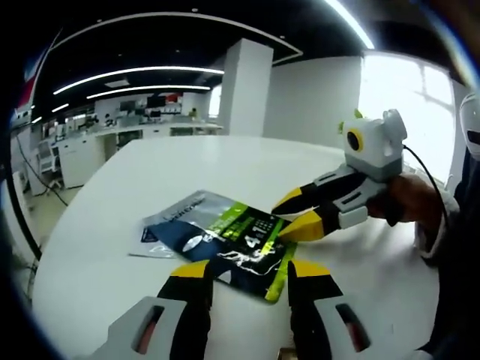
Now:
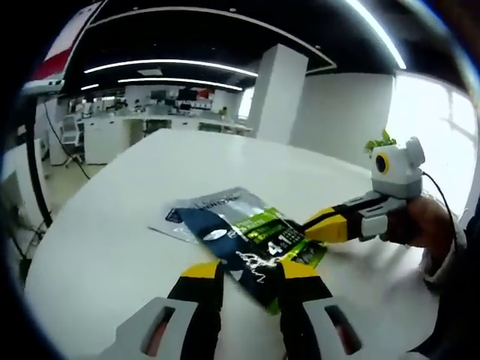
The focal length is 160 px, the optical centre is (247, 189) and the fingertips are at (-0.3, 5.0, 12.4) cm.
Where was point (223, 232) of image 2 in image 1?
[199, 239]
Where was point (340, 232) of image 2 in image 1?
[316, 230]
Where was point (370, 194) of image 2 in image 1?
[344, 169]
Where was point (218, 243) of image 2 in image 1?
[197, 250]
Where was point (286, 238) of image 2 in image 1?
[260, 228]
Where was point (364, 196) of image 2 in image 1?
[336, 172]
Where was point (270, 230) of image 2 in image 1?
[242, 225]
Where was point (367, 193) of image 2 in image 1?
[340, 168]
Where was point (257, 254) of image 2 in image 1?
[238, 251]
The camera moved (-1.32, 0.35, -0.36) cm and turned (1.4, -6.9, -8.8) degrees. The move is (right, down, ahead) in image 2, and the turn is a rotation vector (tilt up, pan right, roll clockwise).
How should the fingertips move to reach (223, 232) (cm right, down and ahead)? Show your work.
Match in image 1: (199, 239)
Lens distortion: too large to triangulate
Estimated depth ≈ 15.2 cm
Right of the camera ≈ -2.3 cm
Down from the camera ≈ 4.3 cm
Offset = (right, down, depth) − fingertips = (-2.3, 4.3, 15.2) − (-0.3, 5.0, 12.4) = (-2.0, -0.7, 2.8) cm
Between the fingers? no
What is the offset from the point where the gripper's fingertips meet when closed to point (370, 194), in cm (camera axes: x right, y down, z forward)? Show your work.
Match in image 1: (344, 169)
Lens distortion: too large to triangulate
Estimated depth ≈ 17.9 cm
Right of the camera ≈ 17.8 cm
Down from the camera ≈ 0.8 cm
Offset = (right, down, depth) − fingertips = (17.8, 0.8, 17.9) − (-0.3, 5.0, 12.4) = (18.1, -4.2, 5.5) cm
Between the fingers? no
